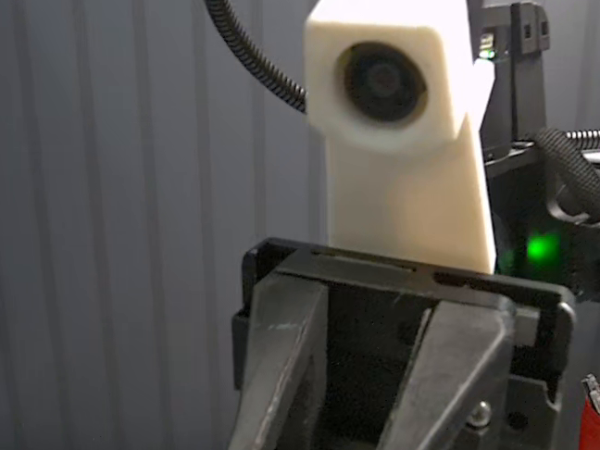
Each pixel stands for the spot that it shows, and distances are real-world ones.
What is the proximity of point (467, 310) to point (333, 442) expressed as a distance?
62 mm

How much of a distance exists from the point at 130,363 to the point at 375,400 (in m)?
0.568

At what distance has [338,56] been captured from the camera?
14.4 cm

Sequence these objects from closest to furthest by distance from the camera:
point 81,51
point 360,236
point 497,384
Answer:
point 497,384 < point 360,236 < point 81,51

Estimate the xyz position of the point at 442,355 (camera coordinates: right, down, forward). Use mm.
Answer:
(35, 30, 149)

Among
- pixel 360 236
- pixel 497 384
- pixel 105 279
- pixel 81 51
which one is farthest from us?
pixel 105 279

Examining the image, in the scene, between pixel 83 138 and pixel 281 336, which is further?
pixel 83 138

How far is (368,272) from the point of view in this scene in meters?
0.181

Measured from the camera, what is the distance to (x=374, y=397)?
7.32 inches

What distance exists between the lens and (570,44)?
2.111ft

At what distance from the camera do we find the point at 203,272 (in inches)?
26.95

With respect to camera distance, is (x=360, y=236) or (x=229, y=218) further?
(x=229, y=218)

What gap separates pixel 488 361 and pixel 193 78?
54.6cm

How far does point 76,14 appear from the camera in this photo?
2.096 ft

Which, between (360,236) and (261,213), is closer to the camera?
(360,236)

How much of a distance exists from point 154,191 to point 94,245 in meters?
0.086

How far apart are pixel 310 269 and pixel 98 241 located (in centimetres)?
54.0

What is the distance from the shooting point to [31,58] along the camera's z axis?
64.6 centimetres

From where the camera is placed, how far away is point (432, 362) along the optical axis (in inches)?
5.84

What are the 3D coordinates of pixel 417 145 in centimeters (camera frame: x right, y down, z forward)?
(2.9, -1.7, 15.0)

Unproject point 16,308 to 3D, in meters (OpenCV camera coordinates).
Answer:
(-0.305, 0.088, 0.693)

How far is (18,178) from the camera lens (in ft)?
2.189

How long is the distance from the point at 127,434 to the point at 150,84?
14.49 inches
